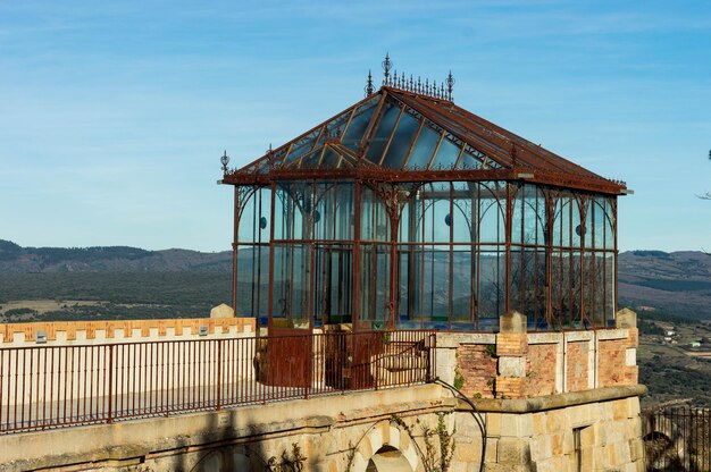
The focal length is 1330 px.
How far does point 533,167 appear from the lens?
25922 mm

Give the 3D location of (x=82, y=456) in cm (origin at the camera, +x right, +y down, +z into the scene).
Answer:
(-333, 269, 1620)

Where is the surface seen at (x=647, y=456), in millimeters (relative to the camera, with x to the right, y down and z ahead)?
(6803, 5138, 30922)

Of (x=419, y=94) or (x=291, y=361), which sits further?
(x=419, y=94)

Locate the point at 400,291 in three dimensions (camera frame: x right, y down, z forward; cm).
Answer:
(90, 110, 2662)

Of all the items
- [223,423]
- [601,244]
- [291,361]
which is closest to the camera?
[223,423]

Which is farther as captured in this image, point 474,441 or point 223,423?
point 474,441

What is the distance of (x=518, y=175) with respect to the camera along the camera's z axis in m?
25.1

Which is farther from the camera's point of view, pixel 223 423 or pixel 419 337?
pixel 419 337

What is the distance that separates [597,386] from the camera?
27594 millimetres

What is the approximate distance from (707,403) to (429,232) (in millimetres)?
38543

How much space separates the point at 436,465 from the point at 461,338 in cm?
244

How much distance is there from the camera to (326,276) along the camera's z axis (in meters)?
26.0

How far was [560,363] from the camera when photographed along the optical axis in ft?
86.0

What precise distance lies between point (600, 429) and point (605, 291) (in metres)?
3.15

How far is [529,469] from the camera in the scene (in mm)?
24469

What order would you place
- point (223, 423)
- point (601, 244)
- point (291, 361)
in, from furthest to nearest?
point (601, 244), point (291, 361), point (223, 423)

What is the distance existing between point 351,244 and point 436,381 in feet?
10.6

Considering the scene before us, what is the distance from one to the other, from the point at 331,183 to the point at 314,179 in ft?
1.28

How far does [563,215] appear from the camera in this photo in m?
27.1

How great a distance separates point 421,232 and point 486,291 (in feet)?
5.83

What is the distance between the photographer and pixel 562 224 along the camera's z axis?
27.1m

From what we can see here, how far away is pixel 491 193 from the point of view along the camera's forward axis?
84.3 ft
